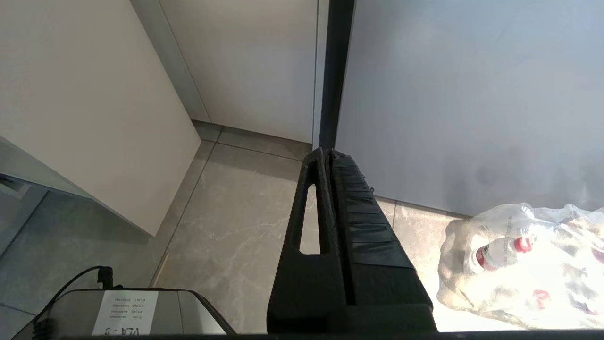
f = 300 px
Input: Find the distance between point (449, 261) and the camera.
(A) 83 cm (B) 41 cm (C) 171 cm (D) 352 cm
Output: A
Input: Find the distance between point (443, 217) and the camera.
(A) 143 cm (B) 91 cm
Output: B
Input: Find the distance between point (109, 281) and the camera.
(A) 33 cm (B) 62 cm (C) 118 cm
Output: B
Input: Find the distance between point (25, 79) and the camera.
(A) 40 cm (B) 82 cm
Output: A
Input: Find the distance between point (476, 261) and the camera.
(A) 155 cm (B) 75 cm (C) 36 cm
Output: B
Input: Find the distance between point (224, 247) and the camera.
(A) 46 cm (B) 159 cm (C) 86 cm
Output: C
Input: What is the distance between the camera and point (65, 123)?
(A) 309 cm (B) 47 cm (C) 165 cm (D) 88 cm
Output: B
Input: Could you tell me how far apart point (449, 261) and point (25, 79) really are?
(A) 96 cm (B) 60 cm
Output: A
